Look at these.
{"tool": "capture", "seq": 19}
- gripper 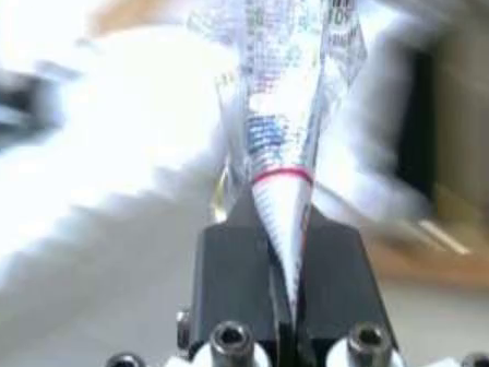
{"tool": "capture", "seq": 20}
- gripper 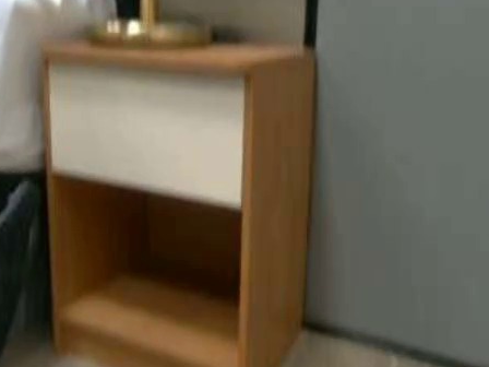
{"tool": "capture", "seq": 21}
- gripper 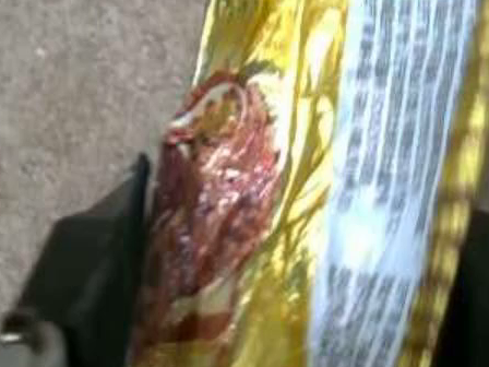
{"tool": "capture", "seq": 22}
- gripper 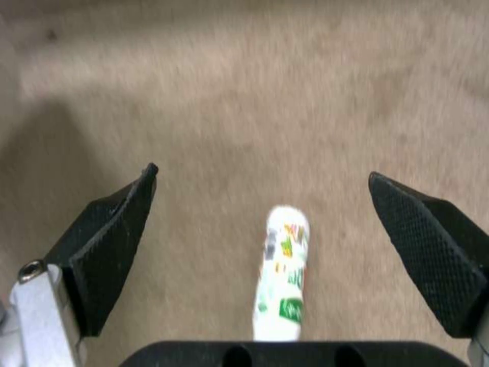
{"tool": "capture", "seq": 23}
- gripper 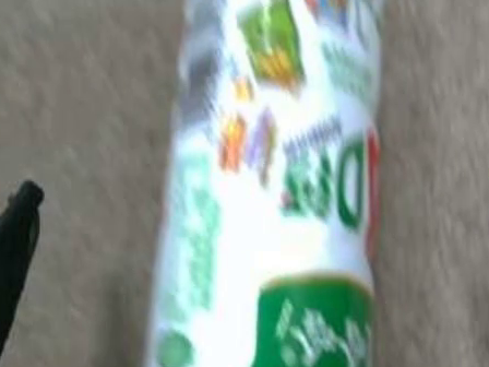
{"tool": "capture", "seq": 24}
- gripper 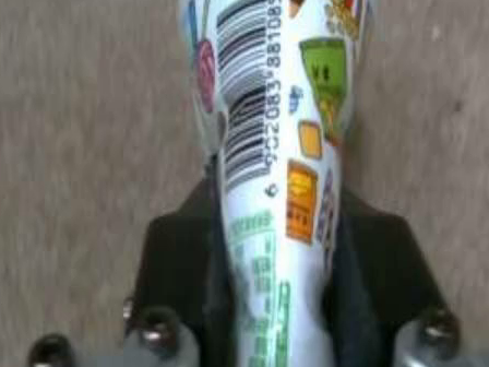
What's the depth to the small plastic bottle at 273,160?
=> 10.9 centimetres
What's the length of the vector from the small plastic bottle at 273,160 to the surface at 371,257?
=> 2.4 centimetres
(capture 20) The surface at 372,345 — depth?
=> 99.7 centimetres
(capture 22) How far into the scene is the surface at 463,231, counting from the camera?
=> 7.9 centimetres
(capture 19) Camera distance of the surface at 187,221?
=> 72.4 centimetres
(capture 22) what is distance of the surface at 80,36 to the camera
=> 36.9 centimetres
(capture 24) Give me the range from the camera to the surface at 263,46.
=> 11.4 centimetres
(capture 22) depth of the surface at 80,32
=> 37.1 centimetres
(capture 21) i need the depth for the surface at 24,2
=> 15.4 centimetres
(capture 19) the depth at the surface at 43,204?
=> 57.1 centimetres
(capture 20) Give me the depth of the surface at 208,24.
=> 101.4 centimetres
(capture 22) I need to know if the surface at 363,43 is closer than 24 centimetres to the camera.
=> no
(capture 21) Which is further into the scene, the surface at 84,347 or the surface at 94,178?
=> the surface at 94,178
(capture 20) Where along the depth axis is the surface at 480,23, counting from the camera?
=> 84.0 centimetres
